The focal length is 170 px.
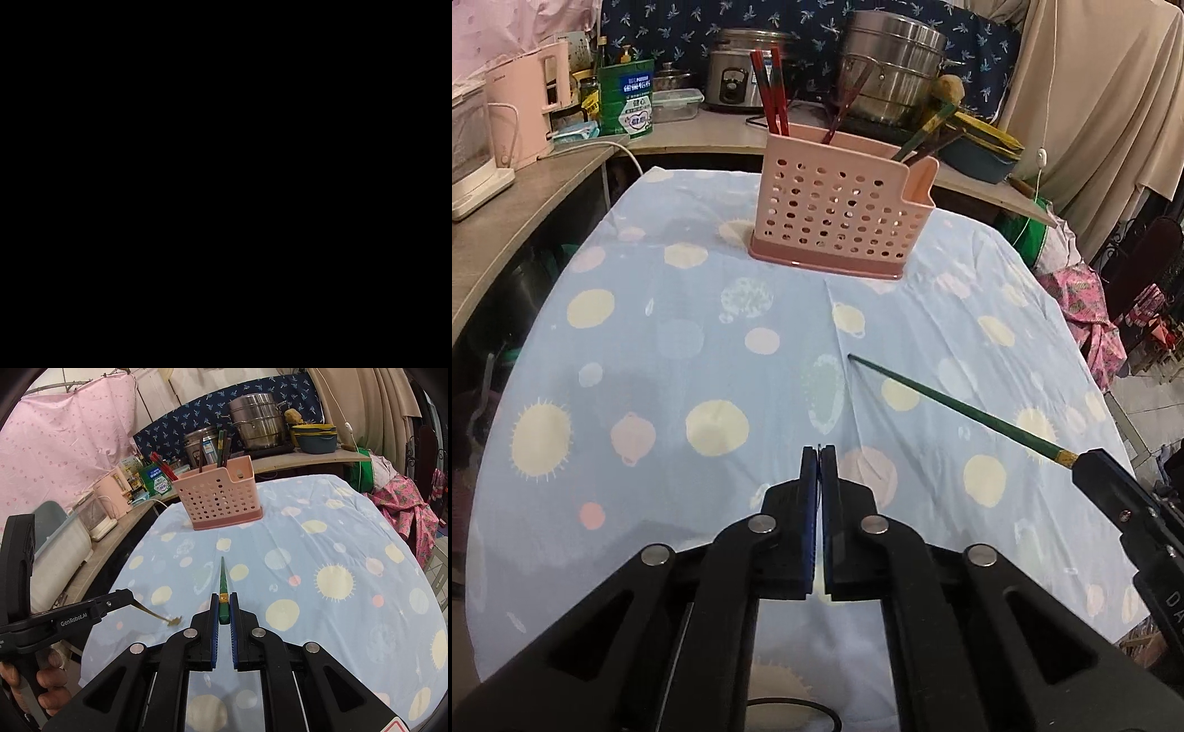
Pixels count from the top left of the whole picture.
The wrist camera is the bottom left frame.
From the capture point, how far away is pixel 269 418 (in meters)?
0.649

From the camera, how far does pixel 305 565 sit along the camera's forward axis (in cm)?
26.1

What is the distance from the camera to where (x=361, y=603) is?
17.8 cm

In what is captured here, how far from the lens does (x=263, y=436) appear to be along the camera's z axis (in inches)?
28.44

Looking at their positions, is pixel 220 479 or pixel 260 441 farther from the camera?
pixel 260 441

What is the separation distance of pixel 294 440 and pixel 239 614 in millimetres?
1124

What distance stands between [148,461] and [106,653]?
147.2 centimetres

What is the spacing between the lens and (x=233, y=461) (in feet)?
1.215

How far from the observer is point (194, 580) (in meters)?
0.319

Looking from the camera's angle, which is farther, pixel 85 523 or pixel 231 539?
pixel 85 523

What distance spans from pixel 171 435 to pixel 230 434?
1.507ft

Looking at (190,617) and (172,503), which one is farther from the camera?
(172,503)

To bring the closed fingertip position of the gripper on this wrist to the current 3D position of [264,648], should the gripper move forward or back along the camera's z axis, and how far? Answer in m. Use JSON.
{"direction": "back", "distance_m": 0.064}

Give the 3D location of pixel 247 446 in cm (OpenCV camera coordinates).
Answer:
(12.1, -61.2, 82.2)

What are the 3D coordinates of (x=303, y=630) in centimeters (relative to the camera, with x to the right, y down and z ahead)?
(9.9, 9.4, 18.9)

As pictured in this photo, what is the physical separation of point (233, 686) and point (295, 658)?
0.495 feet

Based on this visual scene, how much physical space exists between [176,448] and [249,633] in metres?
1.460

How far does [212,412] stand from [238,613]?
1.332 meters

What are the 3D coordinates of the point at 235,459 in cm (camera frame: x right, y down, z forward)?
(2.5, -23.0, 36.5)

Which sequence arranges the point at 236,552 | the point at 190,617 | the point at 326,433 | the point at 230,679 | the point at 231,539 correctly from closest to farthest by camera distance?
the point at 230,679
the point at 190,617
the point at 236,552
the point at 231,539
the point at 326,433

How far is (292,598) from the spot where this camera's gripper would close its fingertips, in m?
0.139

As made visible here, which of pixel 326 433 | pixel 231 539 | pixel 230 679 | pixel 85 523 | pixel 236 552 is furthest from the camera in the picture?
pixel 85 523

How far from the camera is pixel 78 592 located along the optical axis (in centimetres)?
35.7

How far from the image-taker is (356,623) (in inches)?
6.46

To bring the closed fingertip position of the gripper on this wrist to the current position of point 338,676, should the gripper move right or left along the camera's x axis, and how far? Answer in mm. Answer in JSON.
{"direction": "right", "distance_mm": 42}

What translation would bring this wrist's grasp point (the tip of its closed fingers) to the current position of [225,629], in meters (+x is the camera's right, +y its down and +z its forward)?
(-0.001, 0.066, 0.101)

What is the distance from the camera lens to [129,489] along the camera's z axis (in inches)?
29.23
